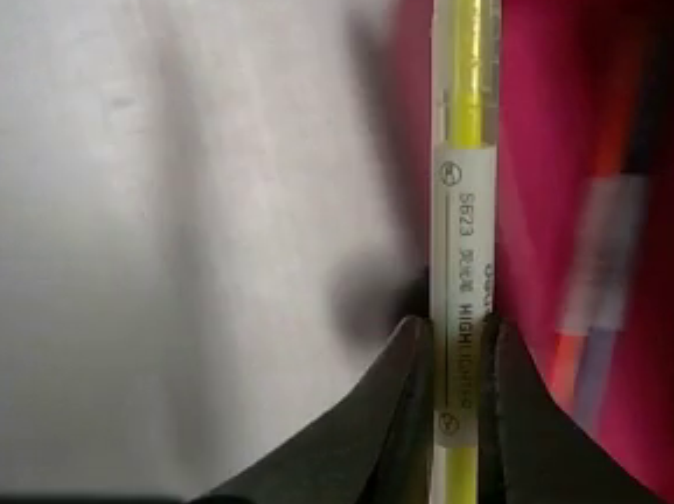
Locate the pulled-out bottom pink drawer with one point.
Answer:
(542,201)

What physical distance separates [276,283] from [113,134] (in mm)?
57

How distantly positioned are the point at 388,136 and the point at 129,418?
0.337 ft

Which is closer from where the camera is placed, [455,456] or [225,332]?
[455,456]

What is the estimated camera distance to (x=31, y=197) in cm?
23.9

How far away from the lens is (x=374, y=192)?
26.4cm

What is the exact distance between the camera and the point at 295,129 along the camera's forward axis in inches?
10.07

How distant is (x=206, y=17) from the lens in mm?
247

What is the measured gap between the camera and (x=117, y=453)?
25.0cm

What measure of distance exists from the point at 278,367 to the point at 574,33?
0.127m

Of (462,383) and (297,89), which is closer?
(462,383)

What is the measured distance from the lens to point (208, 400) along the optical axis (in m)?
0.255

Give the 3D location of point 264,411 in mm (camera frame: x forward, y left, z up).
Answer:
(260, 19, -44)

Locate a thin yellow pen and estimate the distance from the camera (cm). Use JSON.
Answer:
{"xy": [467, 61], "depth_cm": 13.3}

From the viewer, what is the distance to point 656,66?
26.0cm

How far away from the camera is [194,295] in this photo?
0.827 feet

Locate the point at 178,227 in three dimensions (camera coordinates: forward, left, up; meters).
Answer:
(0.249, 0.040, 0.007)

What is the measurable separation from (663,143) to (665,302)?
50 millimetres
